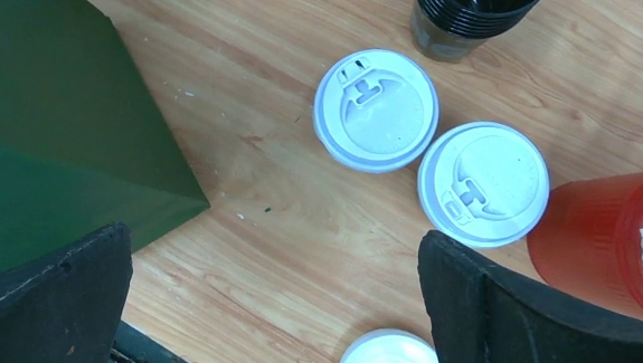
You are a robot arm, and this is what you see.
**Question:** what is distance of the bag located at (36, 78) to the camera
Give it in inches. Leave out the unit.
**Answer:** 8.5

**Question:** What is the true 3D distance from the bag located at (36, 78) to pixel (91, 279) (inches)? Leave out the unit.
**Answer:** 5.8

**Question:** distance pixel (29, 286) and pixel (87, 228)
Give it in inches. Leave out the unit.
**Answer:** 7.7

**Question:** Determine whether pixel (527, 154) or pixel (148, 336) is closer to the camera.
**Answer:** pixel (527, 154)

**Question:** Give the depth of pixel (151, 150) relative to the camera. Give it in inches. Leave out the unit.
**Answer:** 13.4

